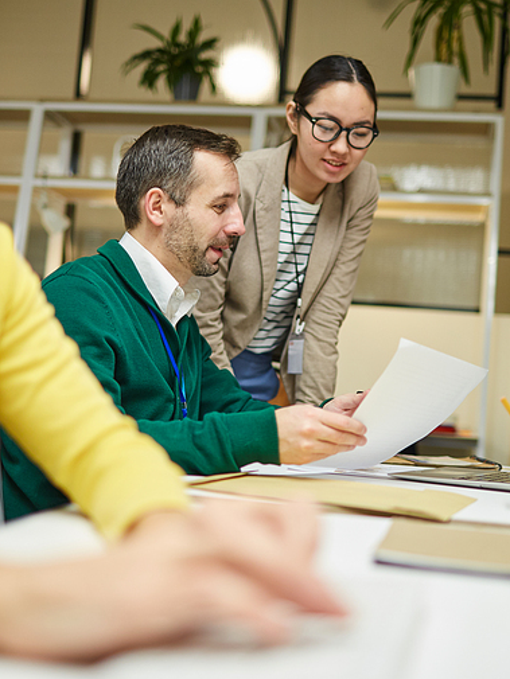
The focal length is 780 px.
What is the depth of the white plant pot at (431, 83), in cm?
330.5
